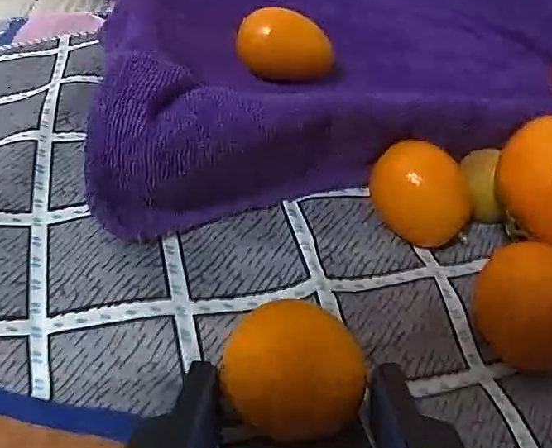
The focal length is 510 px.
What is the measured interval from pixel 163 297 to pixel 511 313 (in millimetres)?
96

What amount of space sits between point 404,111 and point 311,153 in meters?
0.03

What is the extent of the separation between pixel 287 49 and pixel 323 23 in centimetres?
7.9

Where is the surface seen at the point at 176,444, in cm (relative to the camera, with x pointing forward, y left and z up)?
(8.1, 1.7, -3.8)

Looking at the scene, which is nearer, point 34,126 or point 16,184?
point 16,184

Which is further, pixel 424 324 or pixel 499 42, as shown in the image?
pixel 499 42

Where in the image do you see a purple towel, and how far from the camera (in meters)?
(403, 71), 0.243 meters

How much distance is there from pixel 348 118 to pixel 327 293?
5.4cm

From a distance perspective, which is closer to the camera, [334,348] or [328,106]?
[334,348]

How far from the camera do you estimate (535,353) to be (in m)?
0.12

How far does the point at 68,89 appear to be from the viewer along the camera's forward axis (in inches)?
7.76

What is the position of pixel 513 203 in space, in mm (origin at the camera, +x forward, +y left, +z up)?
(143, -72, 7)

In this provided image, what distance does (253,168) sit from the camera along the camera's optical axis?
151 millimetres

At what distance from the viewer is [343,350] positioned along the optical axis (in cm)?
11.0

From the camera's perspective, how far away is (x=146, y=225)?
0.15 metres

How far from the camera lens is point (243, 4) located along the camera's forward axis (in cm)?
26.7

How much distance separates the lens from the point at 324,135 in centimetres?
15.5

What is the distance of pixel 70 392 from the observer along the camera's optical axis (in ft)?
0.38
